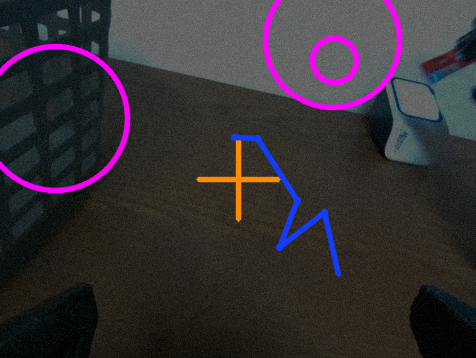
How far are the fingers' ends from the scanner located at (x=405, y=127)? Around 429 millimetres to the scanner located at (x=405, y=127).
